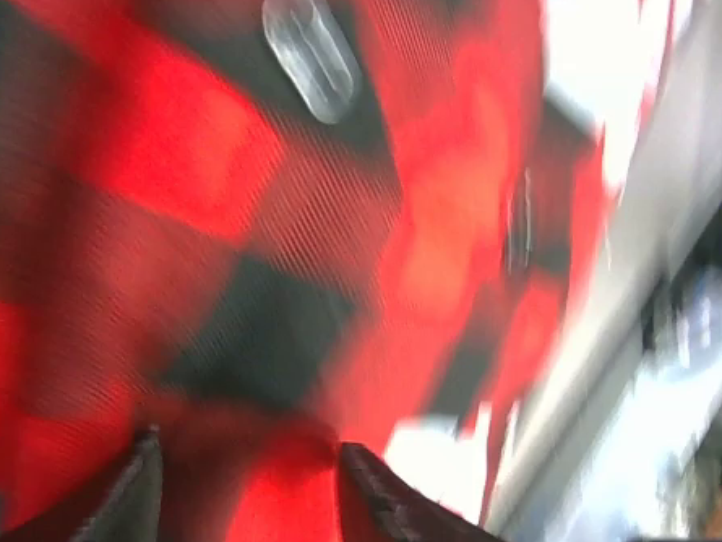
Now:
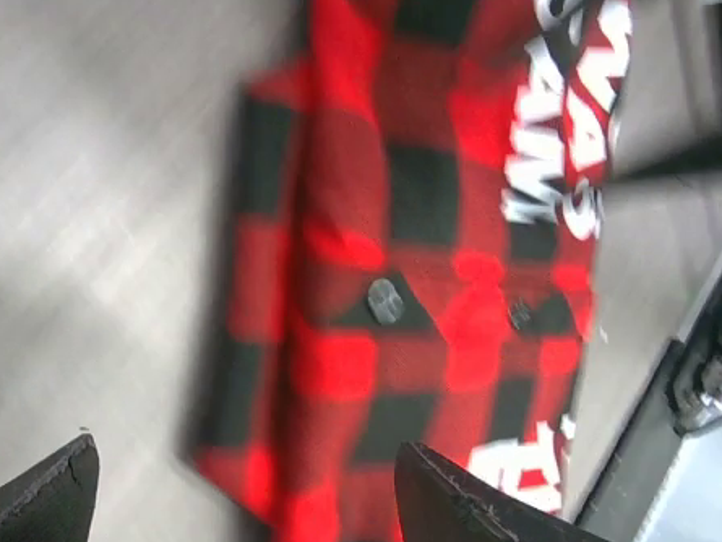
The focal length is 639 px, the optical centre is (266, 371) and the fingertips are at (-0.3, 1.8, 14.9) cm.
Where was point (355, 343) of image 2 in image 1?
[239, 117]
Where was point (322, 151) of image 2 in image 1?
out of view
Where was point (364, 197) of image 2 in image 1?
out of view
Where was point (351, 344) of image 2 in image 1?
[231, 114]
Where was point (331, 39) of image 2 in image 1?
out of view
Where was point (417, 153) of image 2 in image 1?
out of view
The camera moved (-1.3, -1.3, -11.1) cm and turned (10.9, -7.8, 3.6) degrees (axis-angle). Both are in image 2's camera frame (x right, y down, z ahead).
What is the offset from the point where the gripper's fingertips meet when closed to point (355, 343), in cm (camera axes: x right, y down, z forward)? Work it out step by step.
In image 1: (239, 117)
Lens distortion: small
With the camera's turn undone = (239, 117) rotated by (-10.9, 7.8, -3.6) degrees = (314, 248)
Disparity in y = 248 - 343 = -95 px
Pixels from centre = 248 - 371 = -123 px
Depth = (focal length * move down - pixels from centre * move ahead) / disparity = (639 * (-1.3) - (-123) * (-11.1)) / (-95) = (-830.7 - 1365.3) / (-95) = -2196 / (-95) = 23.1 cm
Right of the camera = (x - centre x) * depth / focal length = (355 - 266) * 23.1 / 639 = 3.2 cm
Down from the camera = (y - centre y) * depth / focal length = (343 - 371) * 23.1 / 639 = -1.0 cm
Offset = (right, down, depth) - fingertips = (3.2, -1.0, 23.1) - (-0.3, 1.8, 14.9) = (3.5, -2.8, 8.2) cm
Between the fingers? no
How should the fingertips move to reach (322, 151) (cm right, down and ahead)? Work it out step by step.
In image 1: out of view, so can't triangulate
Depth: about 21.3 cm
Right of the camera = (x - centre x) * depth / focal length = (322 - 266) * 21.3 / 639 = 1.9 cm
Down from the camera = (y - centre y) * depth / focal length = (151 - 371) * 21.3 / 639 = -7.3 cm
Offset = (right, down, depth) - fingertips = (1.9, -7.3, 21.3) - (-0.3, 1.8, 14.9) = (2.2, -9.1, 6.4) cm
Between the fingers? no
